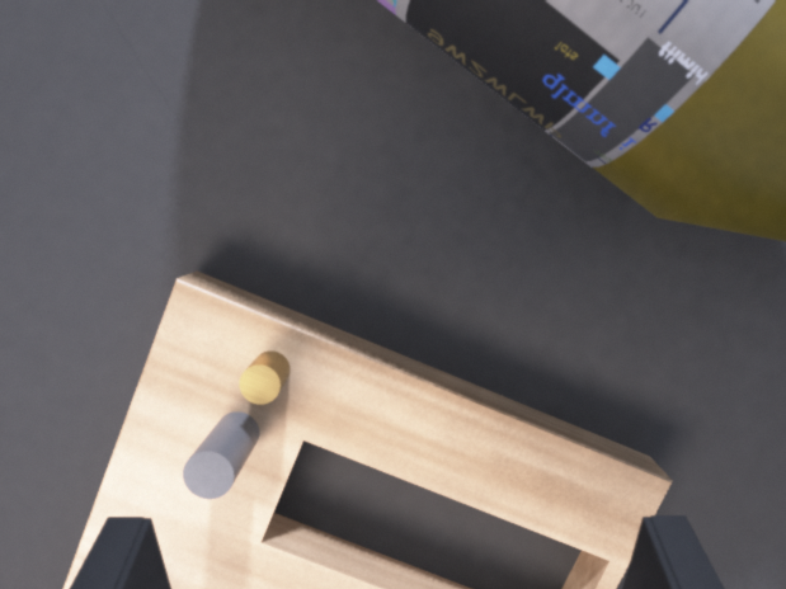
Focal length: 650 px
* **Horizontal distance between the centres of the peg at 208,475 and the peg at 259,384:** 0.7 in
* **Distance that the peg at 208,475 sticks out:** 1.0 in
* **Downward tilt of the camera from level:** 81 deg
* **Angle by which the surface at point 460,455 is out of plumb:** 90 deg
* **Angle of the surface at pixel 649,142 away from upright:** 36 deg
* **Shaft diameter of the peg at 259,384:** 0.4 in
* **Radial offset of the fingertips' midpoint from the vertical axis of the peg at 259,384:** 1.4 in
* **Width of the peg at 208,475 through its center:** 0.4 in
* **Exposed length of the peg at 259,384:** 0.5 in
